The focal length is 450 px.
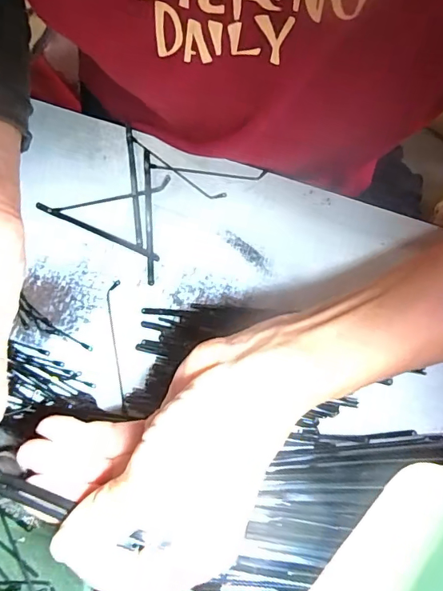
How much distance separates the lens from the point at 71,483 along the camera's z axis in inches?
8.56

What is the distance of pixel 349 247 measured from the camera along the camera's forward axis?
0.30 m

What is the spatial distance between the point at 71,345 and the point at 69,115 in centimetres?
17.3

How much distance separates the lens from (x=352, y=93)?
215mm

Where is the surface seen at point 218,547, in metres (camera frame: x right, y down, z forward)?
(-0.001, 0.100, 0.189)

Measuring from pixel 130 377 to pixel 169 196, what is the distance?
4.92 inches

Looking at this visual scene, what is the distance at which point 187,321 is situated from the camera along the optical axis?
29.5cm

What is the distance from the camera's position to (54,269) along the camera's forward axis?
31.2 centimetres

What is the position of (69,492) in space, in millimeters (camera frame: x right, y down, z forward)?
(-68, 88, 215)

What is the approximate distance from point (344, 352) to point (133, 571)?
4.78 inches

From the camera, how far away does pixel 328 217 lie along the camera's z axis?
305 millimetres

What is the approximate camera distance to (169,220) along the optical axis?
0.31m

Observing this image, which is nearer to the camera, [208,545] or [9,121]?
[208,545]

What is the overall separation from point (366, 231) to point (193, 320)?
13.0 cm

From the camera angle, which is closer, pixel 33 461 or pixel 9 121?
pixel 33 461

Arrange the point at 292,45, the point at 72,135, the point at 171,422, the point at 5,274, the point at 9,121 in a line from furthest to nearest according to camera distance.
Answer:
the point at 72,135 > the point at 9,121 > the point at 5,274 > the point at 292,45 > the point at 171,422

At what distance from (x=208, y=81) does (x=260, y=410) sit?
0.545 ft

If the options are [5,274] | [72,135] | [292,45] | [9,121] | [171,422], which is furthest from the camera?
[72,135]

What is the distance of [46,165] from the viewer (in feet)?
1.08

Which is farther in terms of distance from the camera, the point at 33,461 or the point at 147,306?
the point at 147,306

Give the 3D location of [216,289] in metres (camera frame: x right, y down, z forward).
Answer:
(-0.003, -0.004, 0.298)

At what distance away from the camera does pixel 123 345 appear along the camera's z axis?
29.5 cm

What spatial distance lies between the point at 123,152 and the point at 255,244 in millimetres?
121
